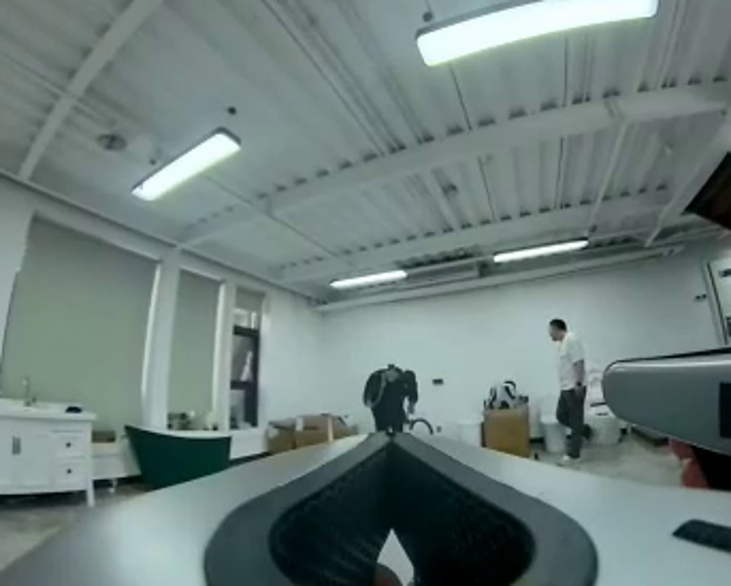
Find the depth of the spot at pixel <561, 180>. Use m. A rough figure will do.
2.7

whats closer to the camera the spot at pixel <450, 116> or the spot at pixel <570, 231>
spot at pixel <450, 116>

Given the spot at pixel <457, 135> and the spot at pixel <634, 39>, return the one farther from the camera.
spot at pixel <457, 135>

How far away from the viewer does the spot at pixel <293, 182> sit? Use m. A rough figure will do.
2.8

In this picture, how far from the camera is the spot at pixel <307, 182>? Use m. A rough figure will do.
2.8

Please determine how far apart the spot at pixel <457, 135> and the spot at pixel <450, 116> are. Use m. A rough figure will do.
0.2

